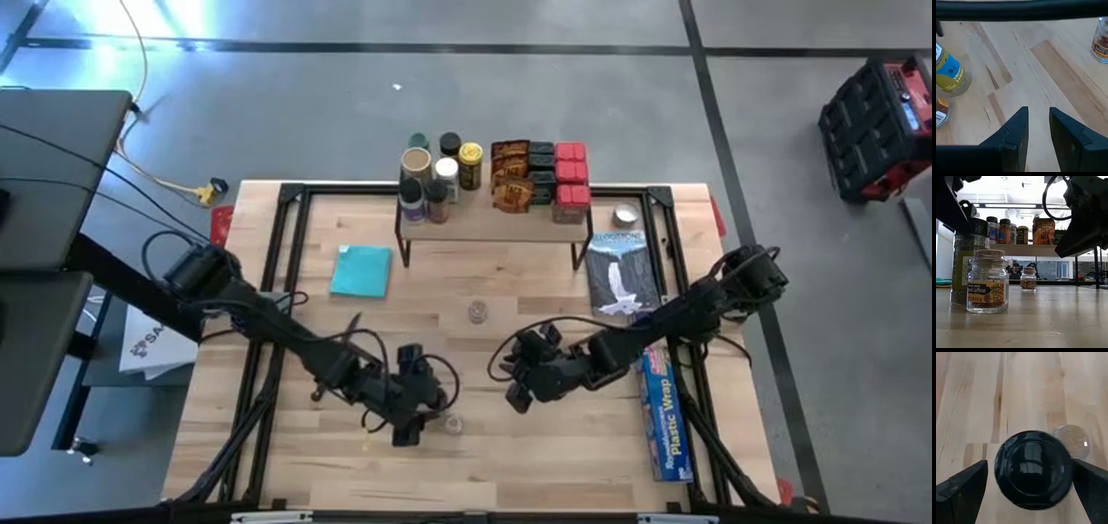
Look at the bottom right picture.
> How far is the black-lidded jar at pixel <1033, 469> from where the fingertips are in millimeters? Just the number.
22
